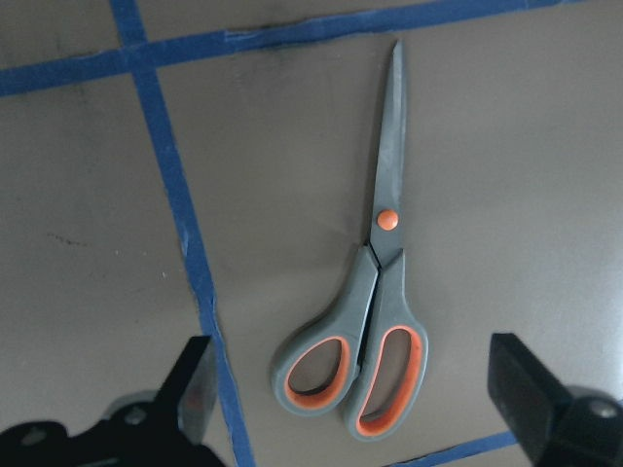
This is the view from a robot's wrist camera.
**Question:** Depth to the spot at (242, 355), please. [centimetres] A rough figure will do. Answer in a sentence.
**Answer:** The distance between the lens and the spot at (242, 355) is 24 centimeters.

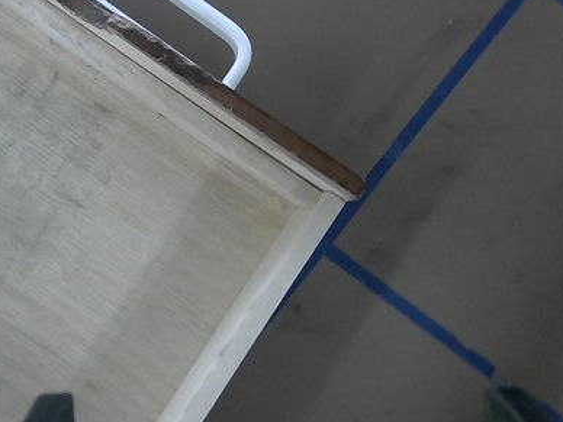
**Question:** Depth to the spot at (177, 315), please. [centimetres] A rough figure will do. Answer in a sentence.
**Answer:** The distance between the lens and the spot at (177, 315) is 36 centimeters.

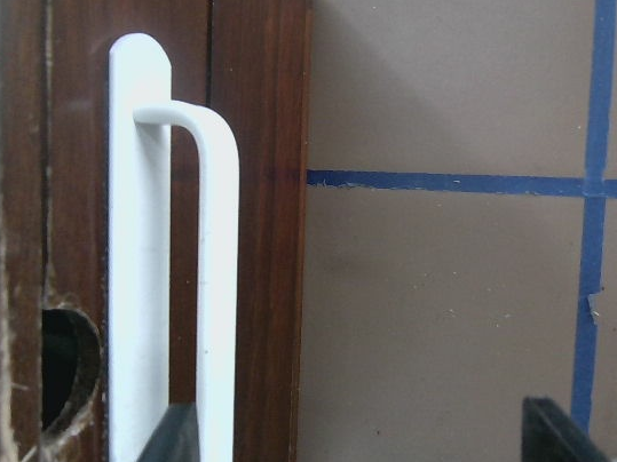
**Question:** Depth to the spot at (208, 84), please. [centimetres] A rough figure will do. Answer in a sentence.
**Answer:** The distance between the lens and the spot at (208, 84) is 21 centimeters.

